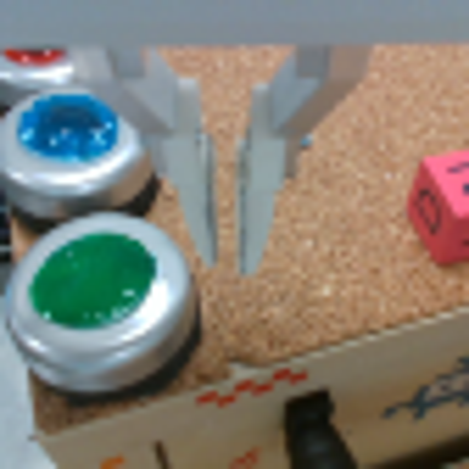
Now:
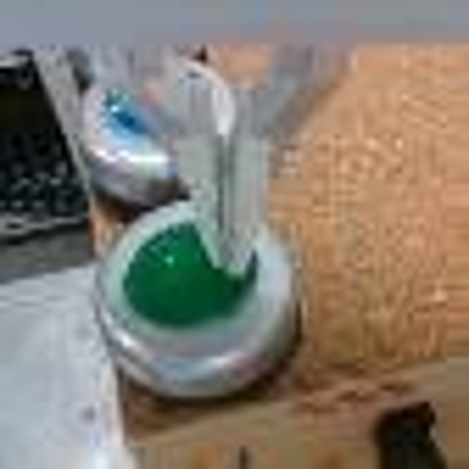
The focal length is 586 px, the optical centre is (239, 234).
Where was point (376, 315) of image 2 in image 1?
[271, 311]
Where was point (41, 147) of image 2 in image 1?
out of view
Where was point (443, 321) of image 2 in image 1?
[330, 313]
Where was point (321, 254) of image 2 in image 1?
[222, 259]
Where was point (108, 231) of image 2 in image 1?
[24, 247]
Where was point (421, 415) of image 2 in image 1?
[321, 403]
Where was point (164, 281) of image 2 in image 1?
[68, 287]
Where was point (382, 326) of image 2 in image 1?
[275, 321]
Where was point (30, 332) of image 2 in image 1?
out of view
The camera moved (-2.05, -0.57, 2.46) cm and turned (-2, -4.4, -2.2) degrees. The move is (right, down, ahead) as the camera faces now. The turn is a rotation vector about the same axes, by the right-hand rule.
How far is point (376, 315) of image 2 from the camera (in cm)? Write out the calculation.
Same point in image 1: (271, 311)
Lens distortion: small
With the camera's turn undone = (271, 311) rotated by (2, 4.4, 2.2) degrees = (314, 293)
Disparity in x = 314 - 376 = -62 px
Pixels from centre = 314 - 239 = 75 px
Depth = (focal length * move right - pixels from centre * move ahead) / disparity = (586 * (-2.05) - 75 * 2.46) / (-62) = (-1201.3 - 184.5) / (-62) = -1385.8 / (-62) = 22.4 cm
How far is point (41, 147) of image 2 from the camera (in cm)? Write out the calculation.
Same point in image 1: out of view, so can't triangulate
Estimated depth ~ 174.4 cm
